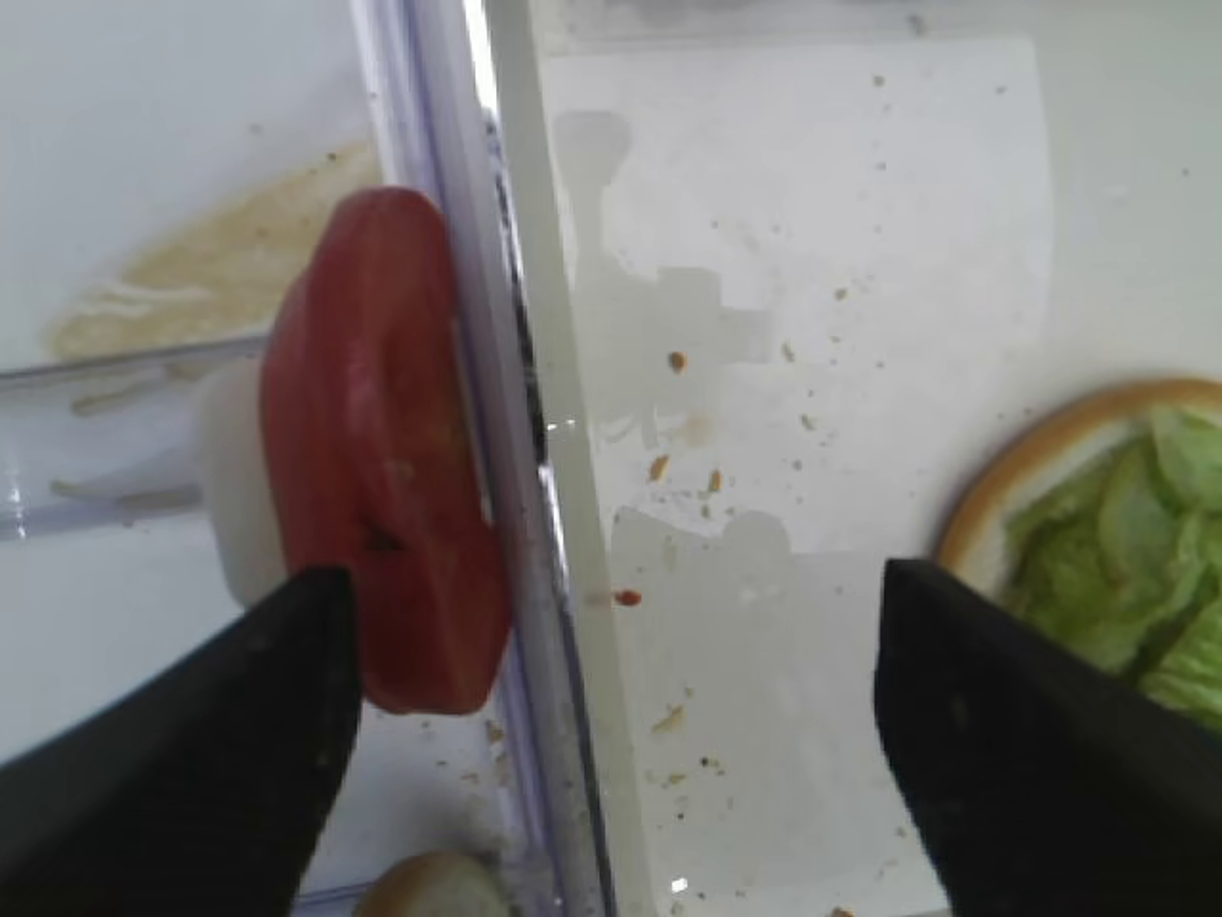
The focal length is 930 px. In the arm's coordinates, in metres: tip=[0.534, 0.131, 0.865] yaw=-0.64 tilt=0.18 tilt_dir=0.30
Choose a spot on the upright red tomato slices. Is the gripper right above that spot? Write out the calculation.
Upright red tomato slices: at (384, 518)
Spot straight below the gripper: (574, 457)
Offset right in the image ≈ -0.032 m
Offset up in the image ≈ 0.008 m, ignoring height (the point only appears below the landing spot because of the viewpoint)
Image right, in the arm's axes = (cos(yaw), sin(yaw)) = (cos(-0.64), sin(-0.64)) = (0.802, -0.597)
Image up, in the arm's axes = (-sin(yaw), cos(yaw)) = (0.597, 0.802)
Move = offset right · image right + offset up · image up = -0.032 · (0.802, -0.597) + 0.008 · (0.597, 0.802) = (-0.021, 0.026) m
Goal = tip + move = (0.534, 0.131) + (-0.021, 0.026) = (0.513, 0.157) m
Distance to move = √((-0.021)² + 0.026²) = 0.033 m
Lined up (within 0.02 m)? 0.033 ≥ 0.02, so no
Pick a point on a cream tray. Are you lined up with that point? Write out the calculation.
Cream tray: at (802, 287)
Spot straight below the gripper: (574, 457)
Offset right in the image ≈ 0.049 m
Offset up in the image ≈ 0.035 m
Image right, in the arm's axes = (cos(yaw), sin(yaw)) = (cos(-0.64), sin(-0.64)) = (0.802, -0.597)
Image up, in the arm's axes = (-sin(yaw), cos(yaw)) = (0.597, 0.802)
Move = offset right · image right + offset up · image up = 0.049 · (0.802, -0.597) + 0.035 · (0.597, 0.802) = (0.060, -0.001) m
Goal = tip + move = (0.534, 0.131) + (0.060, -0.001) = (0.594, 0.130) m
Distance to move = √(0.060² + (-0.001)²) = 0.060 m
Lined up (within 0.02 m)? 0.060 ≥ 0.02, so no
